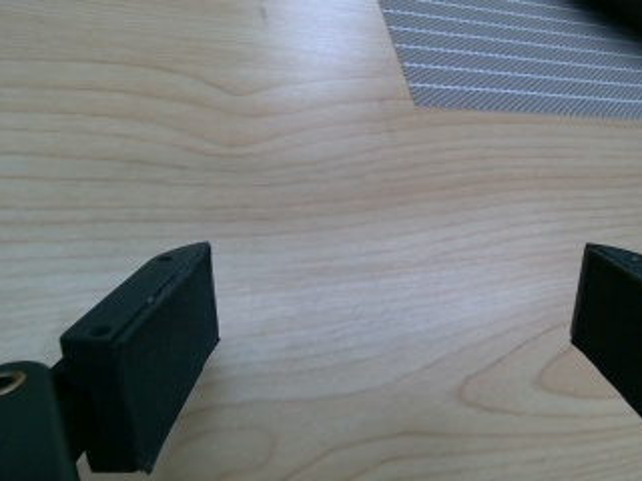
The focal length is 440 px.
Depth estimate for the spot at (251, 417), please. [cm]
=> around 11.3 cm
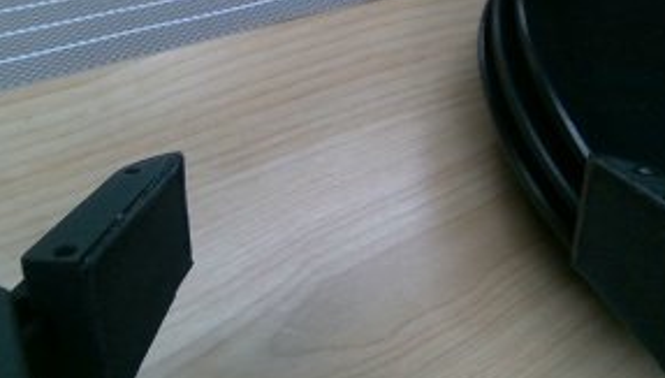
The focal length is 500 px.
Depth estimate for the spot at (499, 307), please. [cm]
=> around 15.8 cm
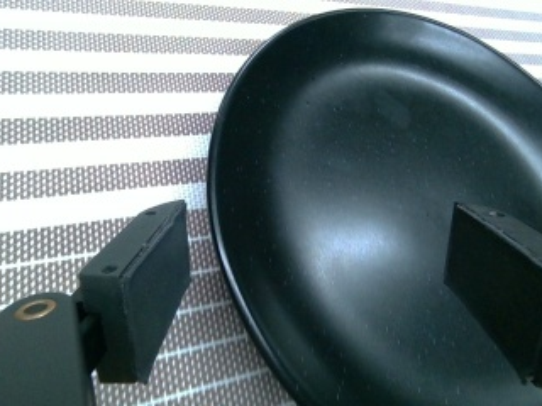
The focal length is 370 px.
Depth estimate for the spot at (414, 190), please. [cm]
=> around 17.1 cm
